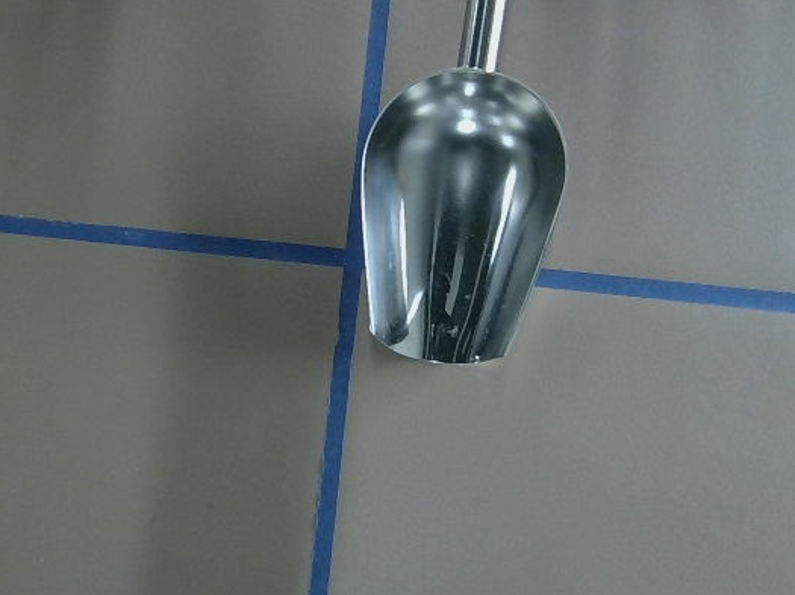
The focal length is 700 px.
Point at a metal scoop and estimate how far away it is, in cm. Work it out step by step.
Position in the image: (465, 162)
Edge pixels: (379, 117), (553, 117)
Apparent size = 553 - 379 = 174 px
Real size ≈ 8.2 cm
Distance = focal length × real size / apparent size = 700 × 8.2 / 174 = 33.0 cm
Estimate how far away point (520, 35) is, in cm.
37.7
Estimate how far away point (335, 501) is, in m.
0.368
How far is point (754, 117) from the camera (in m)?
0.365
